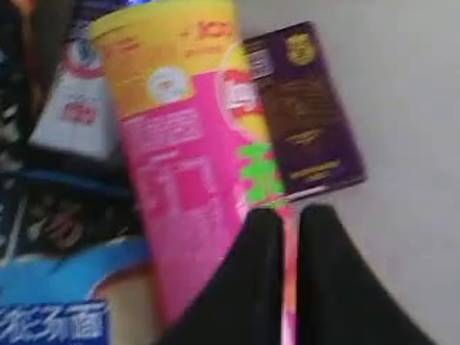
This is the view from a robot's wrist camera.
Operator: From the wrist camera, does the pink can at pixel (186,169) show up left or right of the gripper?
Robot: Going by the photo, left.
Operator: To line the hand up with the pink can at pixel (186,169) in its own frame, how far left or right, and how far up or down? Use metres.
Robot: The alignment correction needed for the pink can at pixel (186,169) in the gripper's own frame is 0.044m to the left and 0.073m down.
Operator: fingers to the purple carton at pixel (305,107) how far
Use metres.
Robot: My estimate: 0.238m.
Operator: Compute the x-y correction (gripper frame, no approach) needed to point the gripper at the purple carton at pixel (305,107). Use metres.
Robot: It's 0.010m to the right and 0.071m down in the gripper's frame.
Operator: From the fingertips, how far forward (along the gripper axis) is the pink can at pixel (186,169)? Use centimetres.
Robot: 16.4cm ahead.
